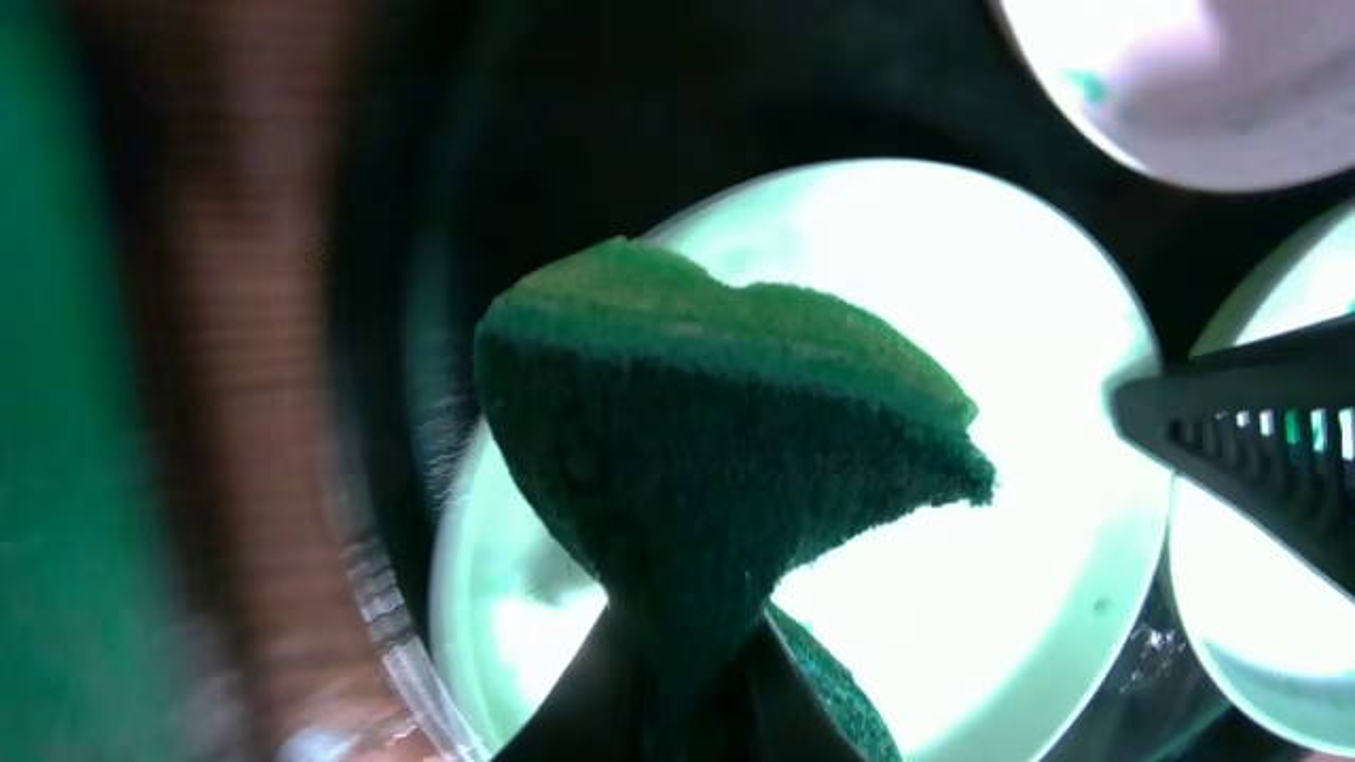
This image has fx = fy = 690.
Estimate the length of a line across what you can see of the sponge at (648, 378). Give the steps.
True size ≈ 4.6 cm
Endpoints: (555, 262), (798, 564)
Apparent size = sqrt((798 - 555)^2 + (564 - 262)^2) = 388 px
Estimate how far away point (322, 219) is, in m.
0.13
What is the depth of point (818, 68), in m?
0.15
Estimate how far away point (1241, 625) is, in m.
0.23
